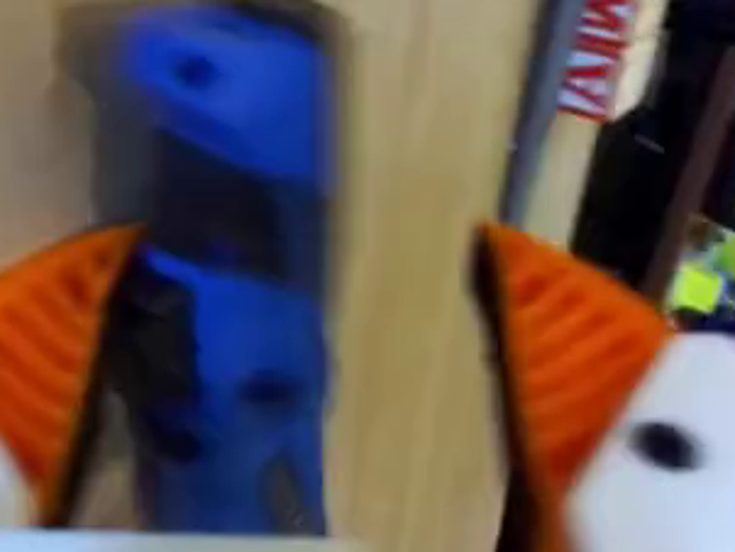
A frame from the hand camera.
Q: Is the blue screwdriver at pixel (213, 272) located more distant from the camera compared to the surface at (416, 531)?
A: Nope
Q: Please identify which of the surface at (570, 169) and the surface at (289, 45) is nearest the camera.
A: The surface at (289, 45) is nearer the lens.
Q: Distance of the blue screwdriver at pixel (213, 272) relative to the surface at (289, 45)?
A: Straight line: 50 millimetres.
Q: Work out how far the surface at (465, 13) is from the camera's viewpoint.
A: Depth: 292 millimetres.
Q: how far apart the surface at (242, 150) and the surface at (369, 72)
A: They're about 92 millimetres apart.
